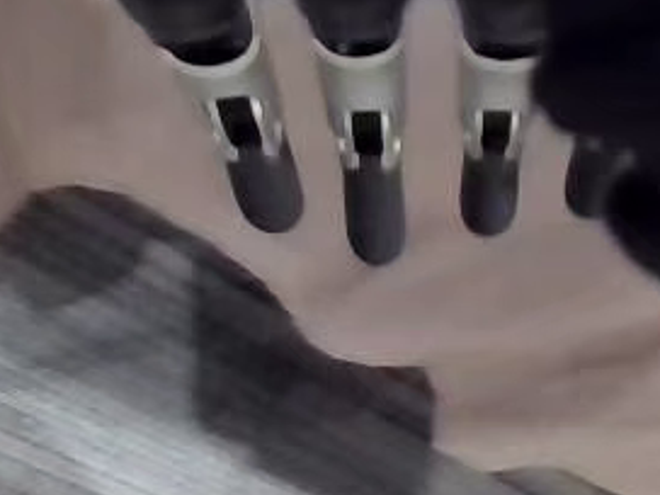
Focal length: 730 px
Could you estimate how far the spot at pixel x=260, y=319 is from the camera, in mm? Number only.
644
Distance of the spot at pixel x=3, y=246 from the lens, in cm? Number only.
60.0
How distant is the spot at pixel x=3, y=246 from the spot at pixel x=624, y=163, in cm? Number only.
59.1
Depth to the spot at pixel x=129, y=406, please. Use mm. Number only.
595
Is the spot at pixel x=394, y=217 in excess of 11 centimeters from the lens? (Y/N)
Y.
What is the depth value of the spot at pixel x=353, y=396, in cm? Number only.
65.1
